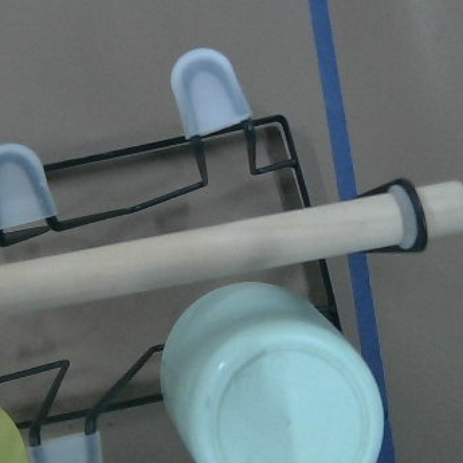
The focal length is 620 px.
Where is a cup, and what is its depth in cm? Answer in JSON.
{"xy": [274, 405], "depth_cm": 18.1}
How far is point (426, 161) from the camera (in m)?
0.344
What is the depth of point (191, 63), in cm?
18.7
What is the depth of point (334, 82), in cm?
34.9
